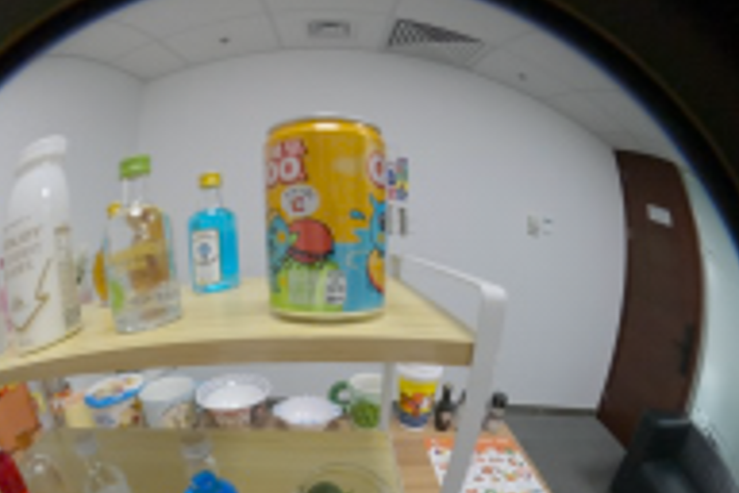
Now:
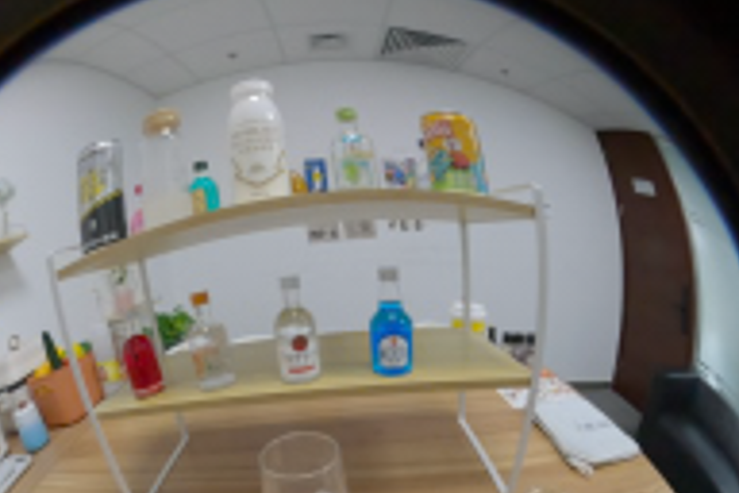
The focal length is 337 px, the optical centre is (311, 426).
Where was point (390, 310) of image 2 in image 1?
[201, 492]
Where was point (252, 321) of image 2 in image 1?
hidden
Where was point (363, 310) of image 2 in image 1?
hidden
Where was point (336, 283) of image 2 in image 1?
hidden
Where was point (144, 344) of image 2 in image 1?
[0, 466]
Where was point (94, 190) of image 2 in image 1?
out of view
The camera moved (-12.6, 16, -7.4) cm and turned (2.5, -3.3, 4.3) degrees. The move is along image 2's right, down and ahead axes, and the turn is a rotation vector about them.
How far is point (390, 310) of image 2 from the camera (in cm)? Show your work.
In image 1: (201, 492)
Lens distortion: too large to triangulate
Depth: about 28.2 cm
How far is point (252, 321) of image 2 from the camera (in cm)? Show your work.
In image 1: hidden, so can't triangulate
Depth: about 208.7 cm
